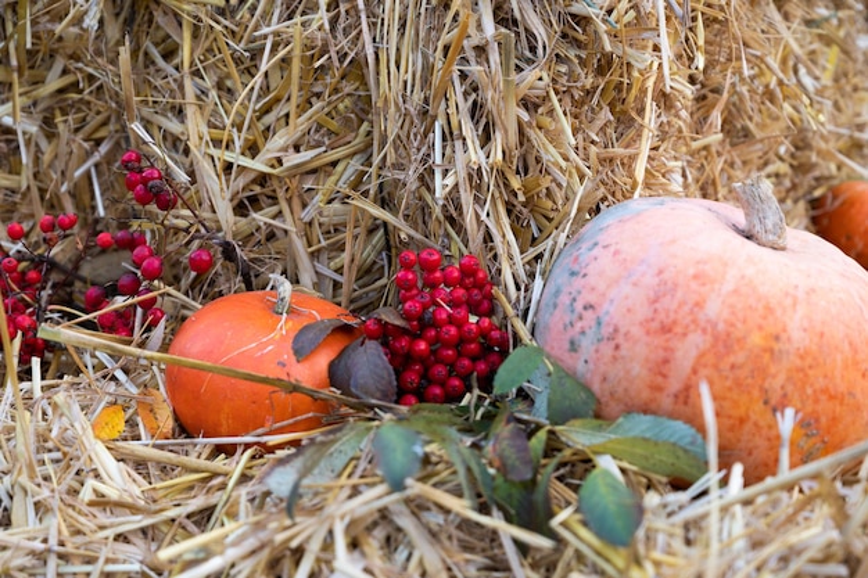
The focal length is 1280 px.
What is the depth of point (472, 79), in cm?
65.3
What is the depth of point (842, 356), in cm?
57.5
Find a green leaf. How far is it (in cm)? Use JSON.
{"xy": [642, 444], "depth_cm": 54.1}
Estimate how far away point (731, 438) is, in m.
0.57
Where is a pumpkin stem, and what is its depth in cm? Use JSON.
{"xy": [761, 214], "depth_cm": 61.0}
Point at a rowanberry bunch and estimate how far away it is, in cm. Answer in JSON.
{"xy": [441, 327], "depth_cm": 61.9}
